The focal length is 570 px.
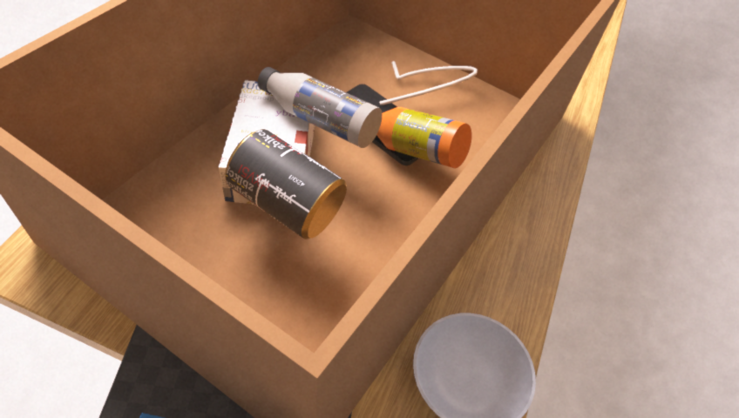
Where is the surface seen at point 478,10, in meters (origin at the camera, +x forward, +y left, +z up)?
(0.802, -0.154, 0.281)

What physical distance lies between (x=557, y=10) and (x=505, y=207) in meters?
0.265

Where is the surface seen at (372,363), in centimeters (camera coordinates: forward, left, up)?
(51.2, -0.3, -13.9)

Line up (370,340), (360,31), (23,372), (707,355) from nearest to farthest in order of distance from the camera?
(370,340)
(360,31)
(23,372)
(707,355)

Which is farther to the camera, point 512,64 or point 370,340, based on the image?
point 512,64

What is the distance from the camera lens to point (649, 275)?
164.8 centimetres

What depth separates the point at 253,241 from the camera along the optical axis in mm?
664

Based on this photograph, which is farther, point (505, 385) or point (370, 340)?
point (505, 385)

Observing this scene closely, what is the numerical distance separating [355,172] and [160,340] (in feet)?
1.027

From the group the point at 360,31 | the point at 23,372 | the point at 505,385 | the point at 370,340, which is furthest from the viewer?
the point at 23,372

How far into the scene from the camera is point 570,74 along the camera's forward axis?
2.144 ft

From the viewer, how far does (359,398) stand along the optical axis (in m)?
0.556

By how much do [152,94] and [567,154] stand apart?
0.553 m

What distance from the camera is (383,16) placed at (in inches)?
35.78

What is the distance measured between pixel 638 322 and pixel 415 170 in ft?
3.621

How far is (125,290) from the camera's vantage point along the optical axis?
20.31 inches

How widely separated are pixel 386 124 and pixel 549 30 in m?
0.258

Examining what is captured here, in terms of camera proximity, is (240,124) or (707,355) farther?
(707,355)

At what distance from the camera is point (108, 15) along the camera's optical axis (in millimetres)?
557

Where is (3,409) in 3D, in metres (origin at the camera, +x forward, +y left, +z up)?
(1.274, 0.820, -0.450)

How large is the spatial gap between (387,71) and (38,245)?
525 millimetres

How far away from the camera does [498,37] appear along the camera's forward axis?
811 millimetres

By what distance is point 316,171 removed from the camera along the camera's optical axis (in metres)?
0.572
